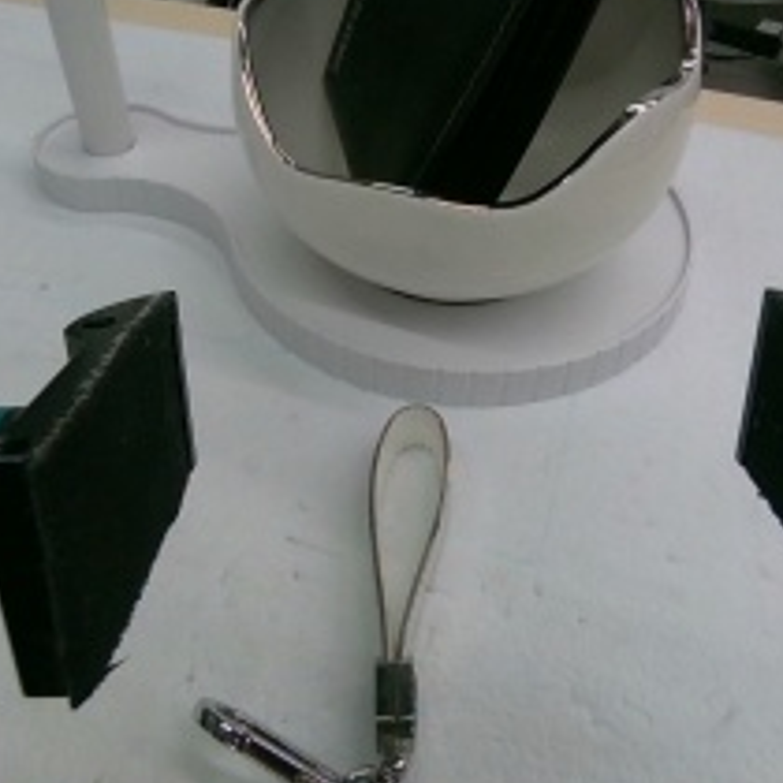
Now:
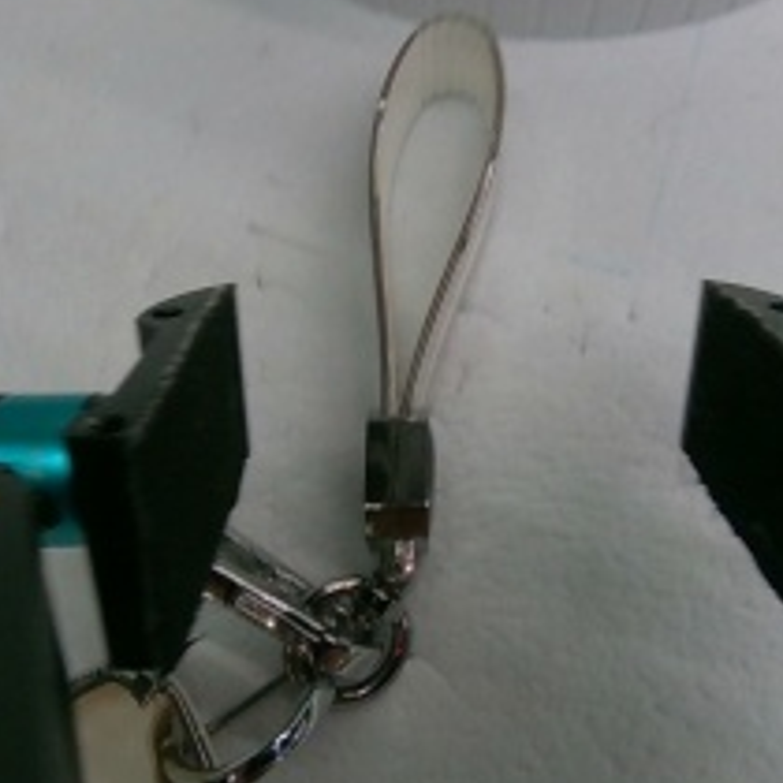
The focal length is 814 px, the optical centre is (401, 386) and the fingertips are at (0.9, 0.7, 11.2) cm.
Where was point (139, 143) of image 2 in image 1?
[213, 482]
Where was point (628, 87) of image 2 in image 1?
[528, 438]
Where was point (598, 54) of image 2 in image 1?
[508, 415]
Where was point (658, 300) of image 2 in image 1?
[553, 580]
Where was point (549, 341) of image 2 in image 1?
[485, 610]
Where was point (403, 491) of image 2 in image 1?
[398, 708]
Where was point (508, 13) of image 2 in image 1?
[450, 395]
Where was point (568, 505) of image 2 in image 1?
[502, 718]
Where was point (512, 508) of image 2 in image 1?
[466, 723]
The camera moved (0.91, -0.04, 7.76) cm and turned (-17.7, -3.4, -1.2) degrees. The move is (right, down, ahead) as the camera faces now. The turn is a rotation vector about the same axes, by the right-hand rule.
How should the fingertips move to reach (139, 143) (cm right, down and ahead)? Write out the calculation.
Match in image 1: (213, 482)
Lens distortion: small
With the camera's turn undone = (213, 482) rotated by (17.7, 3.4, 1.2) degrees = (262, 225)
Disparity in x = 262 - 139 = 123 px
Pixels from centre = 262 - 401 = -139 px
Depth = (focal length * move right - pixels from centre * move ahead) / disparity = (814 * 0.91 - (-139) * 7.76) / 123 = (740.74 - (-1078.64)) / 123 = 1819.38 / 123 = 14.8 cm
Right of the camera = (x - centre x) * depth / focal length = (139 - 401) * 14.8 / 814 = -4.8 cm
Down from the camera = (y - centre y) * depth / focal length = (143 - 386) * 14.8 / 814 = -4.4 cm
From the fingertips = (right, down, depth) - fingertips = (-4.8, -4.4, 14.8) - (0.9, 0.7, 11.2) = (-5.7, -5.1, 3.6) cm
Between the fingers? no
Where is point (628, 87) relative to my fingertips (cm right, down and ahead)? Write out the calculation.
Match in image 1: (528, 438)
Lens distortion: small
With the camera's turn undone = (528, 438) rotated by (17.7, 3.4, 1.2) degrees = (584, 185)
Disparity in y = 185 - 87 = 98 px
Pixels from centre = 185 - 386 = -201 px
Depth = (focal length * move down - pixels from centre * move ahead) / disparity = (814 * (-0.04) - (-201) * 7.76) / 98 = (-32.56 - (-1559.76)) / 98 = 1527.2 / 98 = 15.6 cm
Right of the camera = (x - centre x) * depth / focal length = (628 - 401) * 15.6 / 814 = 4.4 cm
Down from the camera = (y - centre y) * depth / focal length = (87 - 386) * 15.6 / 814 = -5.7 cm
From the fingertips = (right, down, depth) - fingertips = (4.4, -5.7, 15.6) - (0.9, 0.7, 11.2) = (3.5, -6.4, 4.4) cm
Between the fingers? no
